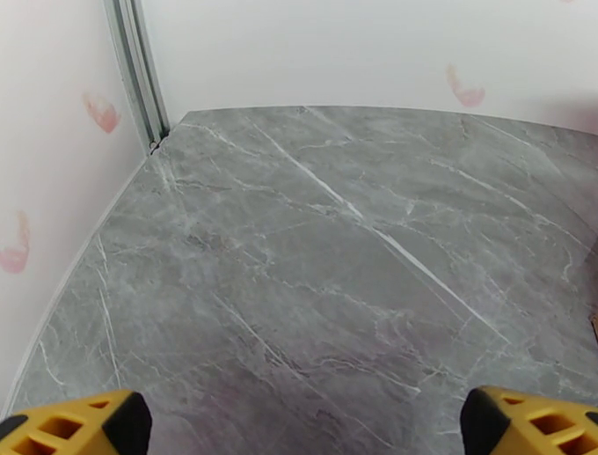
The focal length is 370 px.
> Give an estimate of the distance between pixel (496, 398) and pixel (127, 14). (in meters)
~0.487 metres
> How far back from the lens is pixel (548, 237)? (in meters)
~0.253 metres
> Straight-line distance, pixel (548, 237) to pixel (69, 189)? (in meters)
~0.456 metres
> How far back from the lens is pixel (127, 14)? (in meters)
~0.355 metres
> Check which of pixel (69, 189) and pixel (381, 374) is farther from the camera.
pixel (69, 189)
